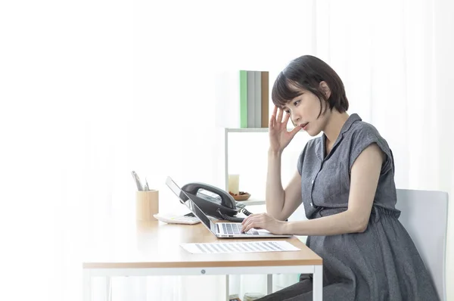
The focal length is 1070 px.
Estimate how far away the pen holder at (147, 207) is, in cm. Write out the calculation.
Edges: (146, 190), (146, 221)
Real size across the view: about 10.2 cm
Size in pixels = 221 - 190 = 31 px
Depth = focal length * real size / size in pixels = 1070 * 10.2 / 31 = 352.1 cm
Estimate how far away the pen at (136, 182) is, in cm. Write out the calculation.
Edges: (133, 170), (141, 191)
Real size across the view: about 7.4 cm
Size in pixels = sqrt((141 - 133)^2 + (191 - 170)^2) = 22 px
Depth = focal length * real size / size in pixels = 1070 * 7.4 / 22 = 359.9 cm
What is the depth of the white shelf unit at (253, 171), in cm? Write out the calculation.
Edges: (224, 139), (307, 139)
Real size across the view: about 31.4 cm
Size in pixels = 307 - 224 = 83 px
Depth = focal length * real size / size in pixels = 1070 * 31.4 / 83 = 404.8 cm
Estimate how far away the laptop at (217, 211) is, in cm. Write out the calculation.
Edges: (166, 178), (290, 236)
Real size across the view: about 41.5 cm
Size in pixels = sqrt((290 - 166)^2 + (236 - 178)^2) = 137 px
Depth = focal length * real size / size in pixels = 1070 * 41.5 / 137 = 324.1 cm
